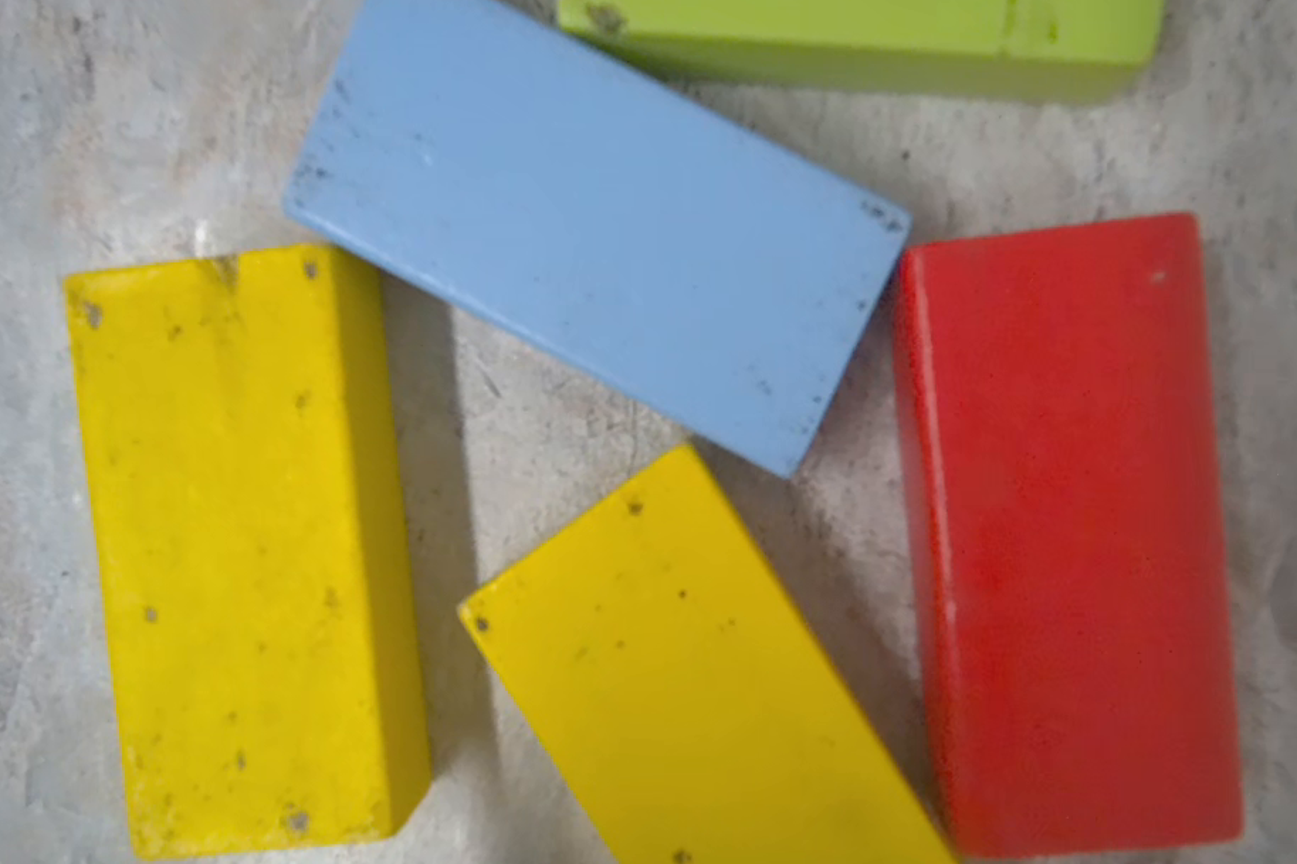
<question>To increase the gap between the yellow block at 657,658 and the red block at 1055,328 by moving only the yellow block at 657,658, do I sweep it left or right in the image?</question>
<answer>Left.</answer>
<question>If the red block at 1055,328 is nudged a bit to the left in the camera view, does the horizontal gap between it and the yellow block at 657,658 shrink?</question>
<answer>Yes.</answer>
